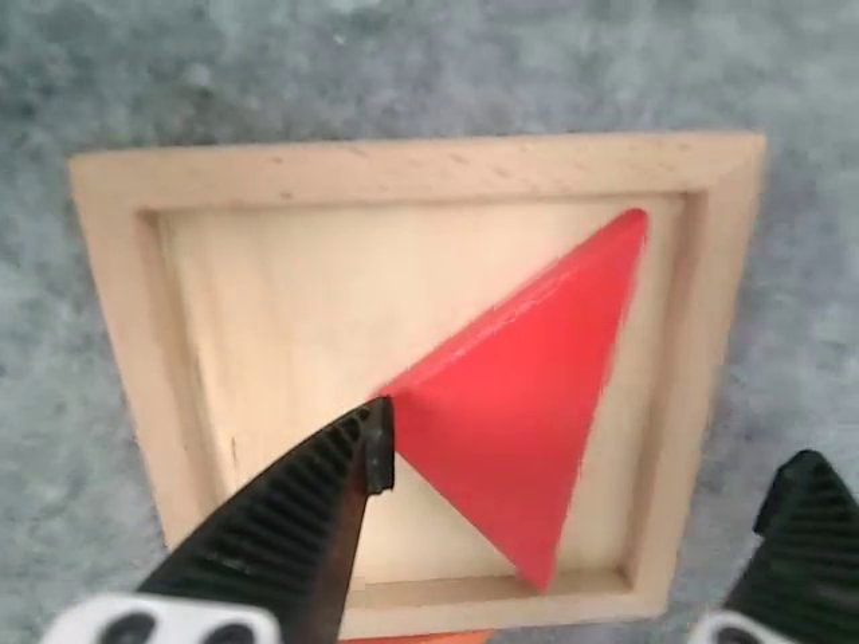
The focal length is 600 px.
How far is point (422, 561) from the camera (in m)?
0.16
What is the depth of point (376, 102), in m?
0.11
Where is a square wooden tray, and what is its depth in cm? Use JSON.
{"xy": [122, 337], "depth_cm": 11.7}
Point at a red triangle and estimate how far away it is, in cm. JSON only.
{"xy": [524, 404], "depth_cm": 13.0}
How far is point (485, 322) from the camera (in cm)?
12.4
